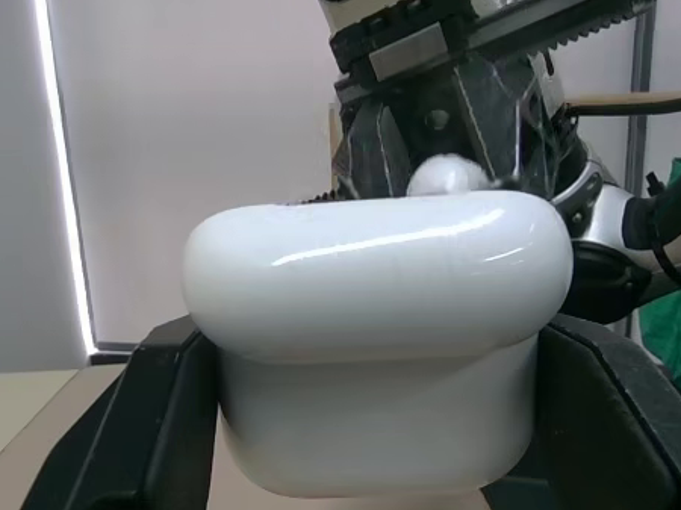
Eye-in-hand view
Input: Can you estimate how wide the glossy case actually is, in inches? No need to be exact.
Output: The width of the glossy case is 2 in.
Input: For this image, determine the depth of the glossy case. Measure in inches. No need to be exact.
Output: The camera is separated from the glossy case by 3 in.
